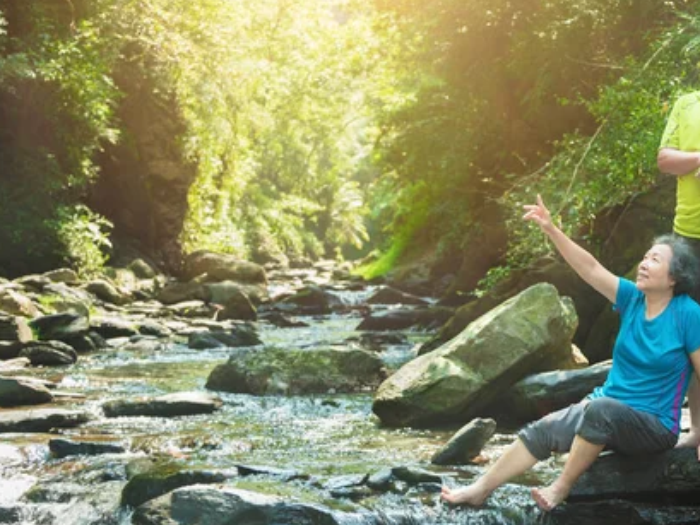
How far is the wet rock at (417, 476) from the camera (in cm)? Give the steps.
Endpoints: (391, 471), (442, 482)
Physical span ≈ 29.8 cm
Span in the image = √((442 - 391)² + (482 - 471)²) = 52 px
Focal length ≈ 1050 px
Depth = focal length · physical span / span in the image = 1050 · 29.8 / 52 = 601.7 cm
